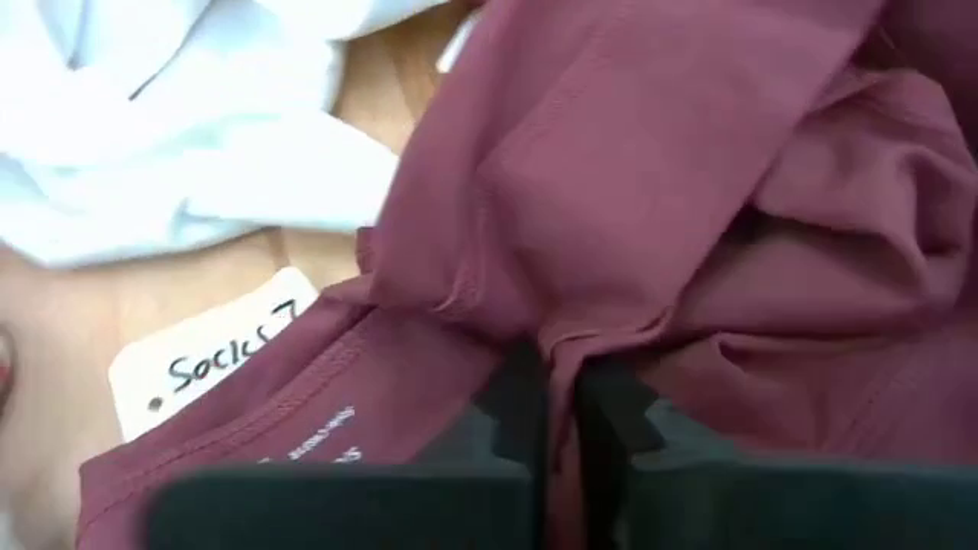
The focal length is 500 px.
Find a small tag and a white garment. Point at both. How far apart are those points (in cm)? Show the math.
Small tag: pixel (171, 365), depth: about 10.7 cm
White garment: pixel (174, 145), depth: about 11.7 cm
Difference across the image: about 5.1 cm
Depth difference = 11.7 - 10.7 = 1.0 cm
Straight-line distance = sqrt(difference across the image^2 + depth difference^2) = sqrt(5.1^2 + 1.0^2) = 5.2 cm
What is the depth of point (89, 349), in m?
0.109
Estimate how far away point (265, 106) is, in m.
0.120
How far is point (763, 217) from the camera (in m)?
0.109
